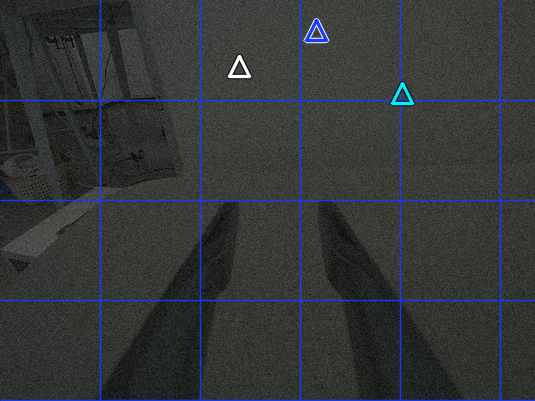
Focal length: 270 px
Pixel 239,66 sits 60.2 cm from the camera.
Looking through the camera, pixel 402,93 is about 58.9 cm away.
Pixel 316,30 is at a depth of 54.4 cm.
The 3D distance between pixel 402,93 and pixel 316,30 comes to 23.1 cm.
